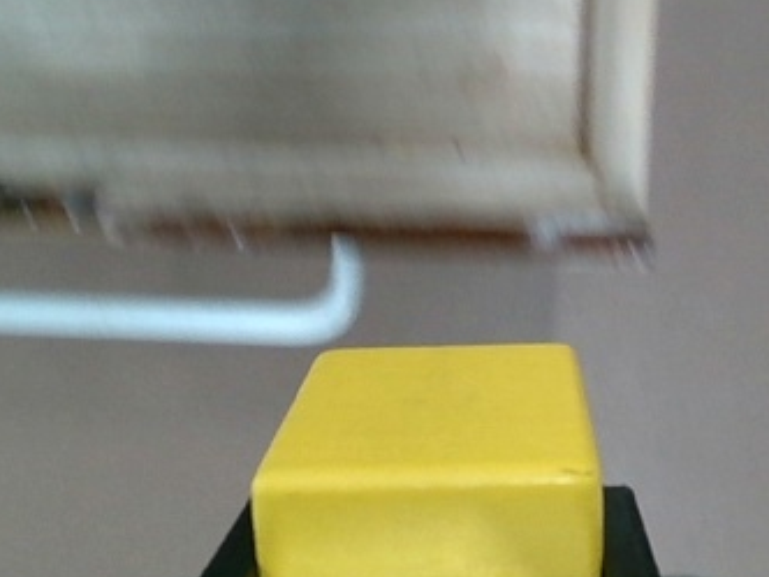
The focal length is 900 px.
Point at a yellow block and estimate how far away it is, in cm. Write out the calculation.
Location: (427, 487)
Opposite edges: (258, 550), (601, 550)
Apparent size = 601 - 258 = 343 px
Physical size ≈ 5.1 cm
Distance from the camera = focal length × physical size / apparent size = 900 × 5.1 / 343 = 13.4 cm
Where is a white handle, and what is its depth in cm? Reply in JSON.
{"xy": [313, 320], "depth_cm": 40.5}
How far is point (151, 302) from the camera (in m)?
0.403
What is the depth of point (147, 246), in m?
0.401
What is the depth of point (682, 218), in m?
0.408
